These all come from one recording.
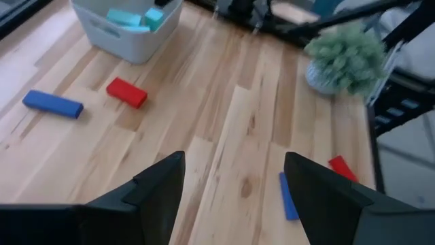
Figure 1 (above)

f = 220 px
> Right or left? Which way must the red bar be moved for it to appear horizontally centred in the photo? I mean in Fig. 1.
right
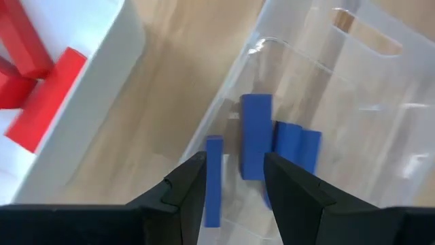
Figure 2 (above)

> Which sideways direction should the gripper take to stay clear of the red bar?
right
